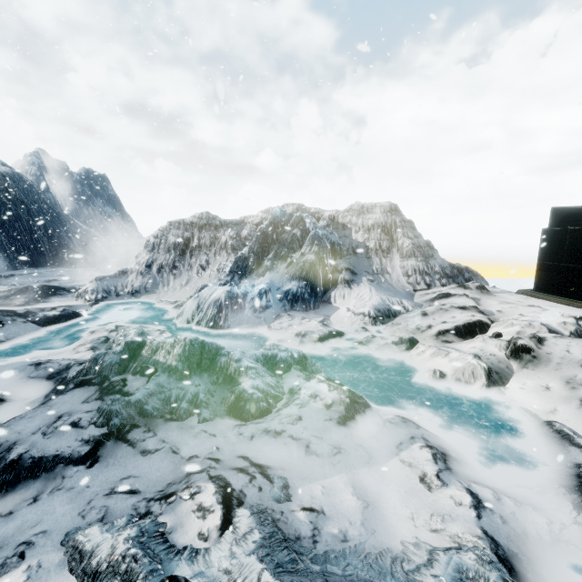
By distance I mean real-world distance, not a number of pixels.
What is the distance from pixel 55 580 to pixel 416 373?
24.3 ft

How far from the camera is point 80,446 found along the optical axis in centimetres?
434

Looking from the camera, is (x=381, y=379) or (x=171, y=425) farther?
(x=381, y=379)

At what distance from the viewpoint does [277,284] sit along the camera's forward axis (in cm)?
1423

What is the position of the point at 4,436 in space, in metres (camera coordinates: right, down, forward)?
(-4.60, 2.33, 4.67)

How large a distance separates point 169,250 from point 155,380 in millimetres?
14862

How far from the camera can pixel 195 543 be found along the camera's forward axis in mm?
3000

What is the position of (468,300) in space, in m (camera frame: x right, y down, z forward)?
(6.97, 0.37, 11.41)

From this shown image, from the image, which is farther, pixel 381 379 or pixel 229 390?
pixel 381 379

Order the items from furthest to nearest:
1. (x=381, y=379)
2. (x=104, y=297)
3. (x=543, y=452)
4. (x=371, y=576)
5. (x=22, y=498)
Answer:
(x=104, y=297) → (x=381, y=379) → (x=543, y=452) → (x=22, y=498) → (x=371, y=576)

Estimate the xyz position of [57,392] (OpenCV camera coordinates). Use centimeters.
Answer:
(-481, 209, 600)

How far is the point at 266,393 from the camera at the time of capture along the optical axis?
19.0 feet

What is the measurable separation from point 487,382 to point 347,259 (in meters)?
10.6

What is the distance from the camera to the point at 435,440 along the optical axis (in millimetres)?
4891

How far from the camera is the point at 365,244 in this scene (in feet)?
56.1

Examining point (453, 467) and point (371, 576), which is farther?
point (453, 467)

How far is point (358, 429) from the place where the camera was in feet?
17.2

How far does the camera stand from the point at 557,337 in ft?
24.1

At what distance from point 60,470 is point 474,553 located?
5194 mm

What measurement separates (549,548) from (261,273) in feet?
43.5

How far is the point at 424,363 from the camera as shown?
7879mm

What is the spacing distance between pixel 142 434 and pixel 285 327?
21.4 feet

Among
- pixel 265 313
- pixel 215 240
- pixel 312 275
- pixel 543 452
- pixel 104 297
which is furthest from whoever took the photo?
pixel 215 240
